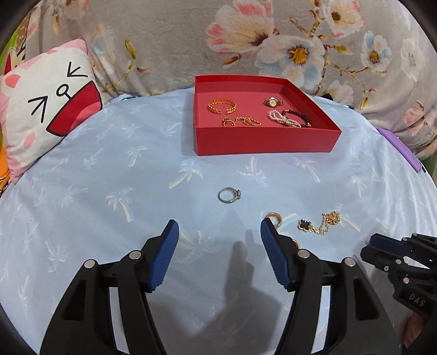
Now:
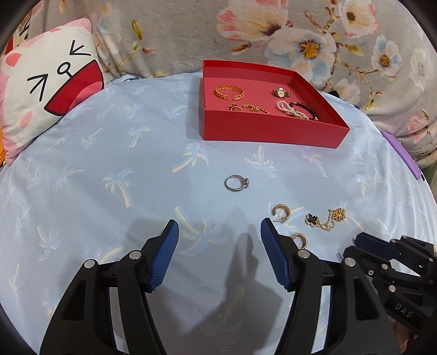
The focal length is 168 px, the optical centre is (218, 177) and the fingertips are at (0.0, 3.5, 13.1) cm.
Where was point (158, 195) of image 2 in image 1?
[157, 210]
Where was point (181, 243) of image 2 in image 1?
[178, 251]
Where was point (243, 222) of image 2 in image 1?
[237, 231]
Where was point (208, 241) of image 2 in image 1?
[203, 250]
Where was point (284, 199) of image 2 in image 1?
[276, 207]
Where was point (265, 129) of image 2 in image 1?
[256, 141]
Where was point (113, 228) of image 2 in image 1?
[116, 242]
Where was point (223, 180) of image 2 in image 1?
[217, 193]
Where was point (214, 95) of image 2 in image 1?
[207, 110]
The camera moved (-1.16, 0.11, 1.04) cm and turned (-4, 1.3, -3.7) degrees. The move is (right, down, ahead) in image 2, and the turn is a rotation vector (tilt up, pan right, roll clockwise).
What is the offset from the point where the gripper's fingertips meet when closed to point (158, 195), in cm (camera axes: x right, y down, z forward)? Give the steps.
Same point in image 1: (157, 210)
Lens distortion: small
With the camera's turn undone = (157, 210) rotated by (4, -1.3, 3.7) degrees = (152, 194)
Parallax in x = 152 - 158 = -6 px, too small to triangulate
Depth ~ 15.5 cm
Right of the camera ~ -5.8 cm
Down from the camera ~ 1.8 cm
Offset = (right, down, depth) - fingertips = (-5.8, 1.8, 15.5) - (0.0, 3.5, 13.1) = (-5.8, -1.7, 2.4) cm
Between the fingers? no
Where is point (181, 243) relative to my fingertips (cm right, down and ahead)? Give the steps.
Same point in image 1: (178, 251)
Lens distortion: too large to triangulate
Depth ~ 12.5 cm
Right of the camera ~ -3.0 cm
Down from the camera ~ 5.4 cm
Offset = (right, down, depth) - fingertips = (-3.0, 5.4, 12.5) - (0.0, 3.5, 13.1) = (-3.0, 1.9, -0.6) cm
Between the fingers? maybe
